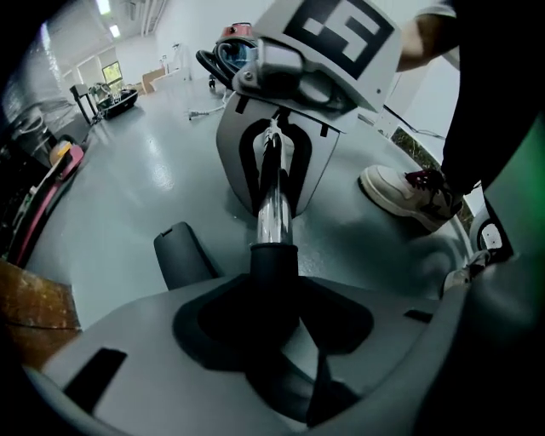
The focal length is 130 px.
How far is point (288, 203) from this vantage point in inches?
4.52

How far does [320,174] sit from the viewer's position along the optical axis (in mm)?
113

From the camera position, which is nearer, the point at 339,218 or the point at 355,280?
the point at 355,280

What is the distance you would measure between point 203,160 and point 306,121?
0.656 ft

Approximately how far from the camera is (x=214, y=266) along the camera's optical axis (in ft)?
0.417

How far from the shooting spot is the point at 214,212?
162mm

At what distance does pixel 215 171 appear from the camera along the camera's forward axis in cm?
19.9

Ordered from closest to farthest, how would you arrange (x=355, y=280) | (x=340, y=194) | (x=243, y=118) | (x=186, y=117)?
(x=243, y=118) < (x=355, y=280) < (x=340, y=194) < (x=186, y=117)

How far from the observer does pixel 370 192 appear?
0.695ft

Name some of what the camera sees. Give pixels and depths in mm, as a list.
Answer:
- black collar (274, 260): 94 mm

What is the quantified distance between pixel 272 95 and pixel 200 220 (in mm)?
155

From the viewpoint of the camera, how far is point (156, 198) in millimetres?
158

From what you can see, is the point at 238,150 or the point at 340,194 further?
the point at 340,194

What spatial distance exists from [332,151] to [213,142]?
251 millimetres

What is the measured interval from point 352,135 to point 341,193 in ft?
1.108

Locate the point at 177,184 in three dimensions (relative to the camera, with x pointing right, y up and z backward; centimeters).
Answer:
(-15.3, 4.9, -17.6)

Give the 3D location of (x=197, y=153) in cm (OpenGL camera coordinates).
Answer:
(-14.9, 12.1, -21.9)

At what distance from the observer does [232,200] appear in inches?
6.88
